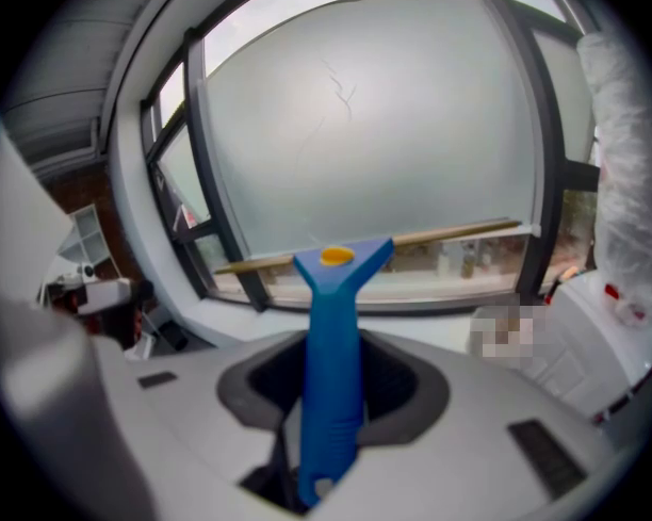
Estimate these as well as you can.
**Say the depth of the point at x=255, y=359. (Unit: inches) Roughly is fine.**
Roughly 3 inches

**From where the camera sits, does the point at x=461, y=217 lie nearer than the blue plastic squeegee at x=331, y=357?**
No

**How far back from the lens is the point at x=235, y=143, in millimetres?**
Roughly 677 millimetres

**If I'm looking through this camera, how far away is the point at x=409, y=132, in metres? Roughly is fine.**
Roughly 0.45 metres

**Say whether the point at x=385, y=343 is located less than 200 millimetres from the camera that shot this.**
Yes

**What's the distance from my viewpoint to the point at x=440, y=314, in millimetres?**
Roughly 693 millimetres

